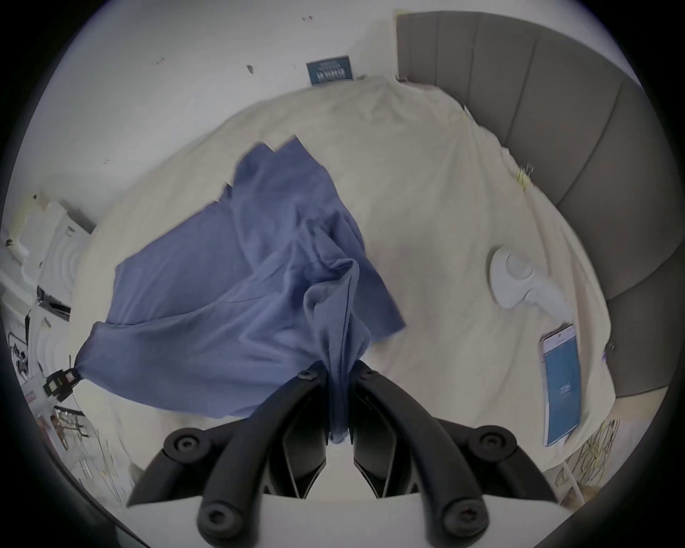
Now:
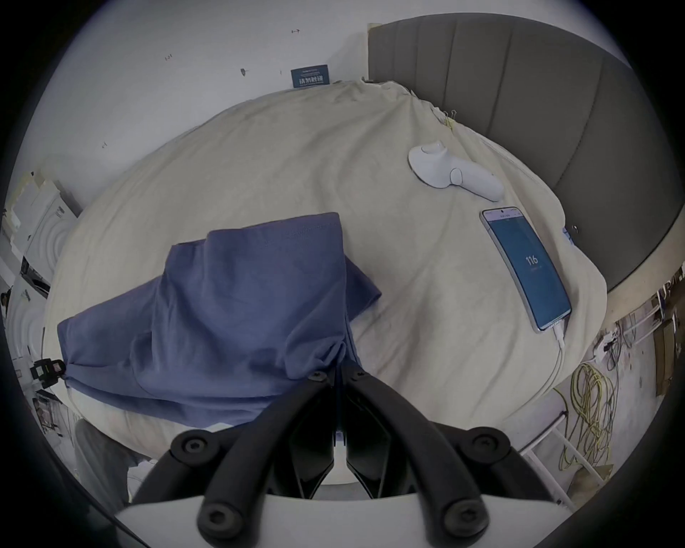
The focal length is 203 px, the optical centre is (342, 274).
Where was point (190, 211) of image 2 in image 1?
[220, 311]
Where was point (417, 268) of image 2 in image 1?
[470, 421]
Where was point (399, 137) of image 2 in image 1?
[473, 215]
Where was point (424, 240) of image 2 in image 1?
[483, 392]
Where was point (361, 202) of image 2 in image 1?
[432, 348]
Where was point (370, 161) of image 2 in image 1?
[443, 272]
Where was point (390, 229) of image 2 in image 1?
[456, 384]
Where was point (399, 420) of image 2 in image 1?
on the gripper
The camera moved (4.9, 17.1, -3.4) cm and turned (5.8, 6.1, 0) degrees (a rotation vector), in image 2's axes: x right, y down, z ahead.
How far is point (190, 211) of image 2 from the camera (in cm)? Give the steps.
Match in image 1: (220, 311)
Lens distortion: too large to triangulate
Depth ≈ 24.8 cm
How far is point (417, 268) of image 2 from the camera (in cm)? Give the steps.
Match in image 1: (470, 421)
Lens distortion: too large to triangulate
Depth ≈ 17.5 cm
